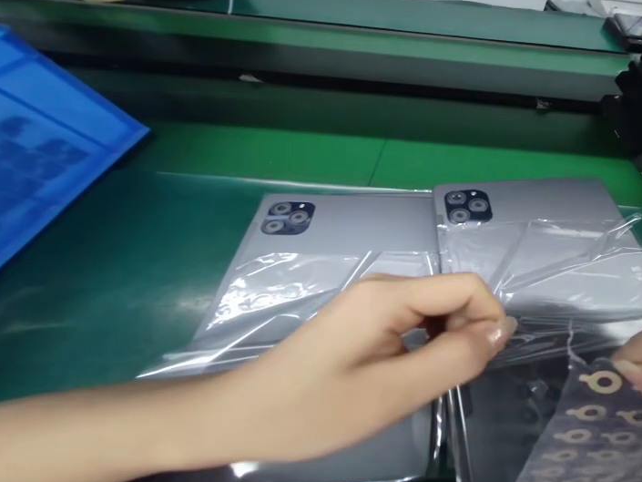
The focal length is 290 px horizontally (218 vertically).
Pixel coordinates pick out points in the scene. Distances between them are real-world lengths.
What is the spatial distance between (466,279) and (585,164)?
0.434 meters

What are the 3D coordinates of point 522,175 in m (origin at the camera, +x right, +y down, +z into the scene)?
(0.273, -0.124, 0.354)

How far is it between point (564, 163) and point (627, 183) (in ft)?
0.352

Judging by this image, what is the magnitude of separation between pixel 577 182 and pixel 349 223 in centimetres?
22.2

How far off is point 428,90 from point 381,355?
0.608 meters

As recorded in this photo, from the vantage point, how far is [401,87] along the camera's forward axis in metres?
0.526

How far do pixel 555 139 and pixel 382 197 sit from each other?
361 millimetres

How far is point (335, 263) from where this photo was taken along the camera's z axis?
0.280m

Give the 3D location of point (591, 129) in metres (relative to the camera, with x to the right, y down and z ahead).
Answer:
(0.444, -0.263, 0.352)

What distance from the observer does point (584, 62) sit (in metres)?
0.423

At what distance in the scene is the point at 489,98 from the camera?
0.460 meters

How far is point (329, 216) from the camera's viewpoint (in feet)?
0.997

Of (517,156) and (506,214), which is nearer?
(506,214)

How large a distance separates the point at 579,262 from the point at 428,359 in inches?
6.60

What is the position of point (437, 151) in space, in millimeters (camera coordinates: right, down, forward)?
(158, -183, 422)

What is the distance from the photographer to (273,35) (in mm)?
738

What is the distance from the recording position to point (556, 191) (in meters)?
0.201

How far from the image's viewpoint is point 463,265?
207 millimetres

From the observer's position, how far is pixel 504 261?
0.639 ft
